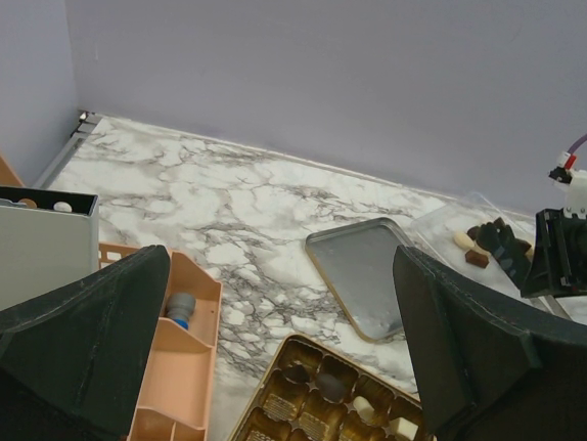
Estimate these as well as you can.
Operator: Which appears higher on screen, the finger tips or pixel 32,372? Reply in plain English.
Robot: In the picture, the finger tips appear higher than pixel 32,372.
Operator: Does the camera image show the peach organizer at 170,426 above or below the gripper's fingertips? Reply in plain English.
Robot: In the camera image, the peach organizer at 170,426 is below the gripper's fingertips.
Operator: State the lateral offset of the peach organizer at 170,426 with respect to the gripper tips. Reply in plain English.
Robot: In the left-right direction, the peach organizer at 170,426 is displaced from the claw by 10 cm left.
